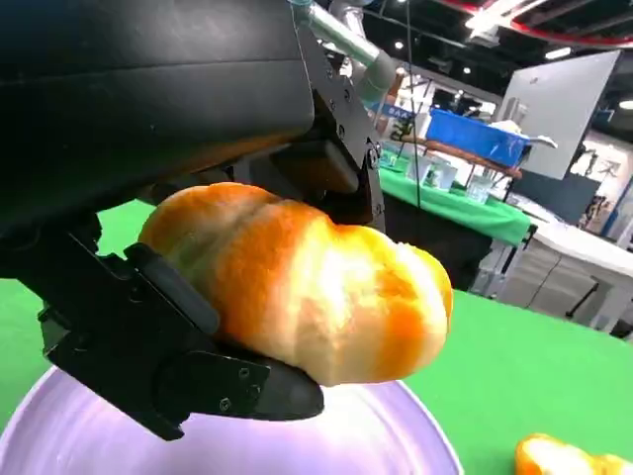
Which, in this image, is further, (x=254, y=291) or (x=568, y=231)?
(x=568, y=231)

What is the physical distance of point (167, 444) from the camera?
0.580ft

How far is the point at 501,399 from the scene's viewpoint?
0.302m

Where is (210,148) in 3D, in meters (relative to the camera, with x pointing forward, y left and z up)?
(0.069, 0.020, 0.016)

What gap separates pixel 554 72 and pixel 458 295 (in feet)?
3.798

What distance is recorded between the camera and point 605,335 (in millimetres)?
536

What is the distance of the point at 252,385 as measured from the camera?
0.295 ft

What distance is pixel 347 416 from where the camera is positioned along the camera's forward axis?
8.91 inches

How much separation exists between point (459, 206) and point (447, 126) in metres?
0.221

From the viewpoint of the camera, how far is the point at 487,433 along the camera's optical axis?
0.839 feet

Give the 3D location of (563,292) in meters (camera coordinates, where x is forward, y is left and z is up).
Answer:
(3.334, -2.082, -0.463)

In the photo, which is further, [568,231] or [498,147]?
[568,231]

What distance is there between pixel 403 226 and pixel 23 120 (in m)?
0.850

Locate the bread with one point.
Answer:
(296, 283)

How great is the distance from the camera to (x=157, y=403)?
82 mm

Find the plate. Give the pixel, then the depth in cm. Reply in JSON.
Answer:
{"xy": [377, 446], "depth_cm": 21.1}

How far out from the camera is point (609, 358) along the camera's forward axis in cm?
45.5

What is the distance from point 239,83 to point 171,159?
0.068ft

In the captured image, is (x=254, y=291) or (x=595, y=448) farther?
(x=595, y=448)
